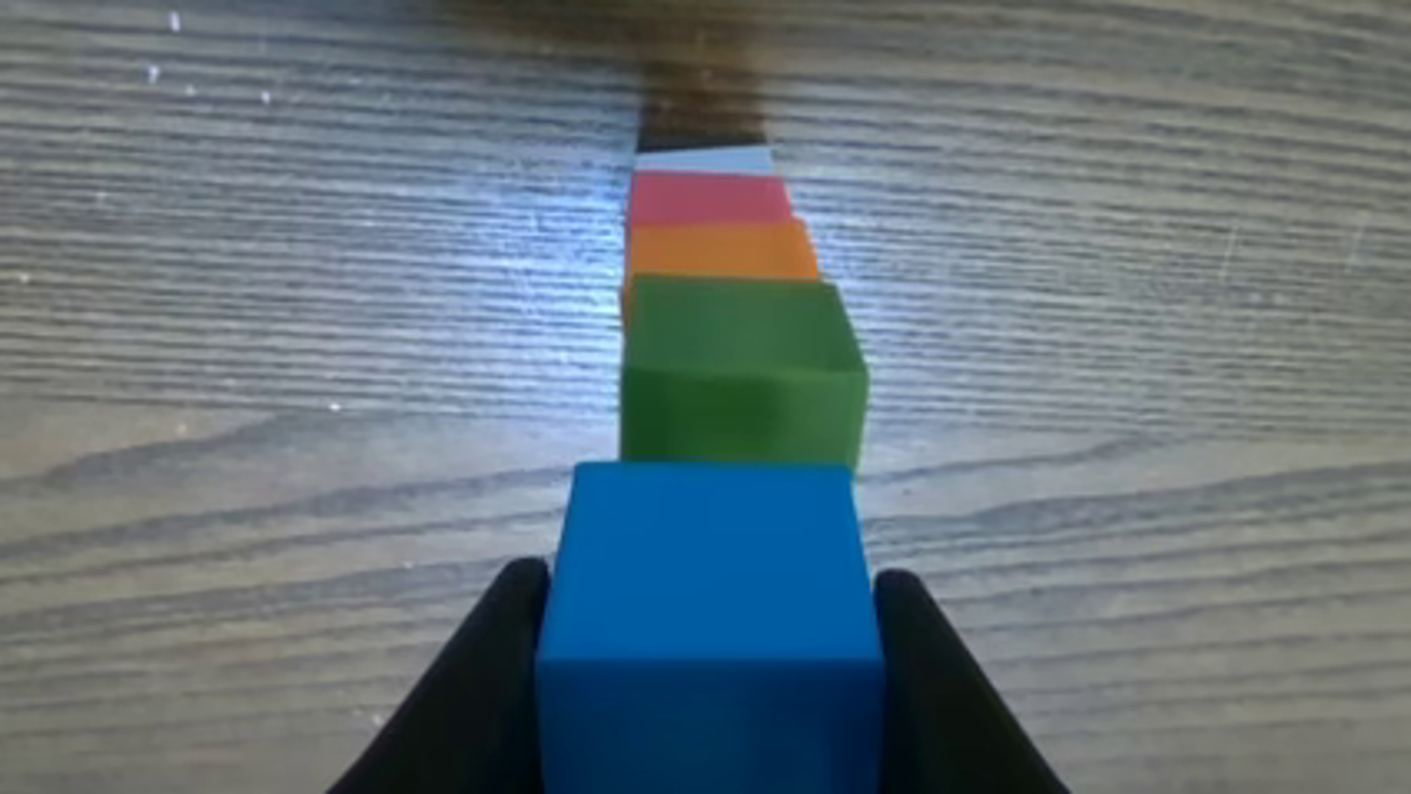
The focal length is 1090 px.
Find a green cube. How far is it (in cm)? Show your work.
Location: (745, 363)
Edges: (625, 367), (864, 374)
Size in pixels = sqrt((864 - 625)**2 + (374 - 367)**2) = 239 px
True size ~ 2.6 cm
Depth = focal length * true size / size in pixels = 1090 * 2.6 / 239 = 11.9 cm
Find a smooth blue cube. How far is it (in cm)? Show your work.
Location: (705, 666)
Edges: (536, 671), (881, 671)
Size in pixels = 881 - 536 = 345 px
True size ~ 2.5 cm
Depth = focal length * true size / size in pixels = 1090 * 2.5 / 345 = 7.9 cm
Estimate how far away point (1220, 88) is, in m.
0.21
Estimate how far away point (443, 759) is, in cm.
6.7
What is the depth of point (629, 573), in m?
0.09
